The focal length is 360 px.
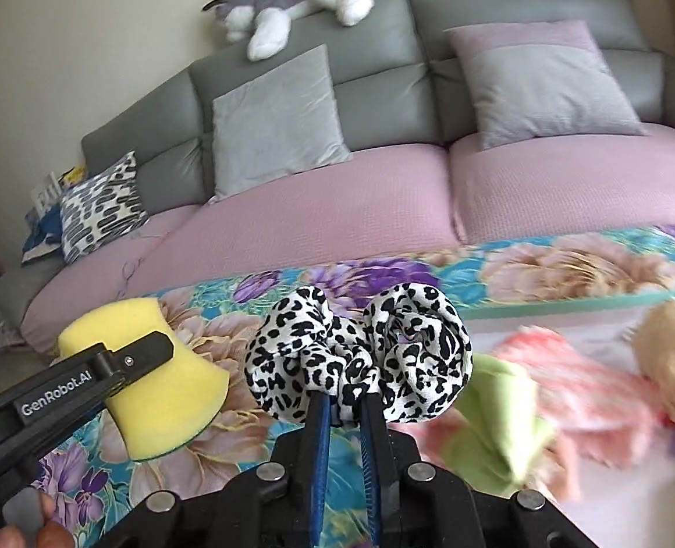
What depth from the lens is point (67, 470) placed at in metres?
0.307

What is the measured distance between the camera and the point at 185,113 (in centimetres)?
117.9

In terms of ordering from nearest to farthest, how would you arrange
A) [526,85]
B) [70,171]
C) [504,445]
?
[504,445]
[526,85]
[70,171]

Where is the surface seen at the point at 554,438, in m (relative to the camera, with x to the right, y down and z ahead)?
(0.138, 0.100, 0.178)

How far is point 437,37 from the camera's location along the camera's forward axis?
2.807 feet

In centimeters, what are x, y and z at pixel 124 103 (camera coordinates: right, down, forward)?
(-103.7, -86.7, 139.6)

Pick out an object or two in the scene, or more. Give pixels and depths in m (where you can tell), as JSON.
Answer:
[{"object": "grey sofa", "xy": [508, 9]}, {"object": "light green cloth", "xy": [503, 422], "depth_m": 0.161}, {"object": "black-and-white leopard-print fabric scrunchie", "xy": [357, 358], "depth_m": 0.128}]

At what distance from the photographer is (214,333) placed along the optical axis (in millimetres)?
443

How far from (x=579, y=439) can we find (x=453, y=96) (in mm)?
916

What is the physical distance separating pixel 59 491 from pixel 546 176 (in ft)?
2.800

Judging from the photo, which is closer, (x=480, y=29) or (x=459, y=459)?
(x=459, y=459)

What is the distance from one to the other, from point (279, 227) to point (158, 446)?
0.527 meters

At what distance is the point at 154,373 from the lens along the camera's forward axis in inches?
6.82

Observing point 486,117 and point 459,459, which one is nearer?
point 459,459

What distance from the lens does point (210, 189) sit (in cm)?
118.2

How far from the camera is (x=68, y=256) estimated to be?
1.101 metres

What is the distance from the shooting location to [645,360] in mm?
185

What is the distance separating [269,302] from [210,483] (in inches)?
9.69
